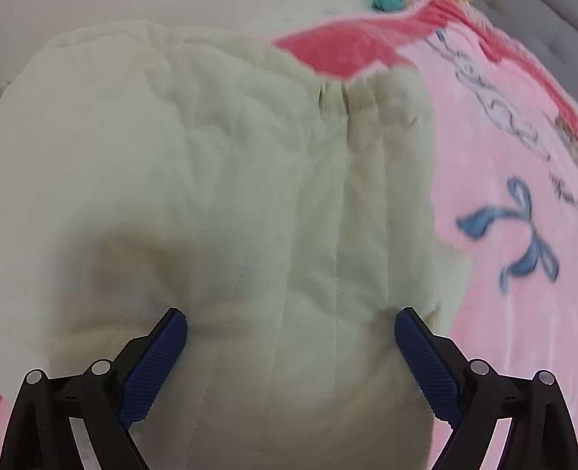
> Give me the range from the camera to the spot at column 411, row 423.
Approx. 8.6 centimetres.
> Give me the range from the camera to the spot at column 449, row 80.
Approx. 36.5 centimetres.
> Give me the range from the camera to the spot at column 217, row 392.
Approx. 9.5 centimetres.
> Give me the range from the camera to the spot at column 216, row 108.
Approx. 13.5 centimetres.
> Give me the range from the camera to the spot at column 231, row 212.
Approx. 12.8 centimetres.
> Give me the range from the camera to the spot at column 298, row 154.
Approx. 15.1 centimetres.
